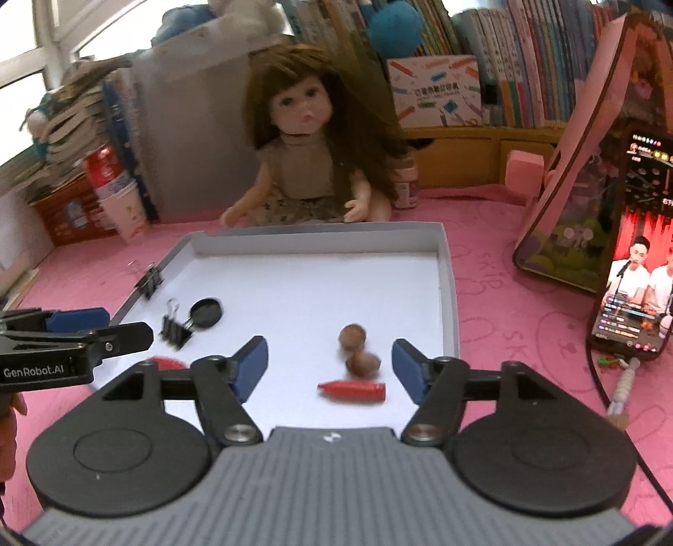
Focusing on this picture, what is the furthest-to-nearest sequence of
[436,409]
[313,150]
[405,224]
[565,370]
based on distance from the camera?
[313,150] > [405,224] > [565,370] > [436,409]

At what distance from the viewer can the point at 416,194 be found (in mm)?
378

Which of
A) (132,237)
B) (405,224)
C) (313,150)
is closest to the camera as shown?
(405,224)

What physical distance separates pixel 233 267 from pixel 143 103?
346mm

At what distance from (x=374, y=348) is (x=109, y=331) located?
7.20 inches

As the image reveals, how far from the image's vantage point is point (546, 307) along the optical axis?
0.221m

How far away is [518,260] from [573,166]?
0.334 feet

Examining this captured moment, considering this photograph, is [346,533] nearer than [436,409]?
Yes

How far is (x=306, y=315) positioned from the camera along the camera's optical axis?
26.5 cm

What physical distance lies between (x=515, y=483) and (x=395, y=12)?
1.424 ft

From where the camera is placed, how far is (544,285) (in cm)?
24.0

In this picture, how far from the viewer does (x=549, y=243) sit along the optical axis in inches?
8.81

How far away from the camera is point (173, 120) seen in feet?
1.362

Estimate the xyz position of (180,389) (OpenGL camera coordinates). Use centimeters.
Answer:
(-4.3, -3.5, -7.7)

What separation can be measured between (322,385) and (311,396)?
1.3cm

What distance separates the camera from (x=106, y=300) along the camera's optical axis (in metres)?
0.339

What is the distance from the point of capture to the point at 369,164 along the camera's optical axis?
0.333 metres

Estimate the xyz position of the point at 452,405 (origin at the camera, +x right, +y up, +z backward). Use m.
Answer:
(0.029, -0.033, -0.067)

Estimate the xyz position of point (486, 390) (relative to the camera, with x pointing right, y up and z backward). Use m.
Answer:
(0.044, -0.035, -0.077)

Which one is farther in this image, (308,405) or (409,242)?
(409,242)

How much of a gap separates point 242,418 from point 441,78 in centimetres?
40.8

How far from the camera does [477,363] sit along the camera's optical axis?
0.199m
